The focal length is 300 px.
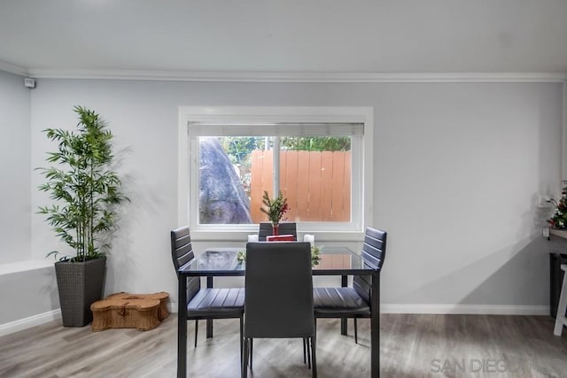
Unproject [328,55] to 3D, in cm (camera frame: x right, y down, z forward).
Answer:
(40, -119, 266)

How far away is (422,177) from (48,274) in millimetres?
3784

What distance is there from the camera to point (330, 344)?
2457mm

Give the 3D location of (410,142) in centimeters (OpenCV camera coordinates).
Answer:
(131, -48, 309)

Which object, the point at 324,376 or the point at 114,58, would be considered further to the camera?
the point at 114,58

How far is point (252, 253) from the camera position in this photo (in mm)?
1753

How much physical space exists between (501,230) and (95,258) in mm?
4061

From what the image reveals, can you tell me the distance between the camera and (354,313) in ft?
6.64

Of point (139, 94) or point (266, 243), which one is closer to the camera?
point (266, 243)

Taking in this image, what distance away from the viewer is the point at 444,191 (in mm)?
3078

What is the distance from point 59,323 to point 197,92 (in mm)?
2599

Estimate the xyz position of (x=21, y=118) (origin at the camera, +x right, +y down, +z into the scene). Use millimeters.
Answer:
(-2636, -714, 3023)

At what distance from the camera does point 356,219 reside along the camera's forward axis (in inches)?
127

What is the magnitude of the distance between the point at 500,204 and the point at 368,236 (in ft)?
5.43

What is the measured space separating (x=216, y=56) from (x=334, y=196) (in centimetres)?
181

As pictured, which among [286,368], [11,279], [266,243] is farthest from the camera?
[11,279]

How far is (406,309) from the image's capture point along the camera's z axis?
308 cm

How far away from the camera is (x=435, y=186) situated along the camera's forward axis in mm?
3080

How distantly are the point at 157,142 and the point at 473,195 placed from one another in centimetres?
330

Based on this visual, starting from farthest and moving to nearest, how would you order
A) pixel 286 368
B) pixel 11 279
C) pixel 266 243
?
pixel 11 279, pixel 286 368, pixel 266 243

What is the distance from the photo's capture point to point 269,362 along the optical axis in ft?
7.27

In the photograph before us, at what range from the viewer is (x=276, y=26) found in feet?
7.18
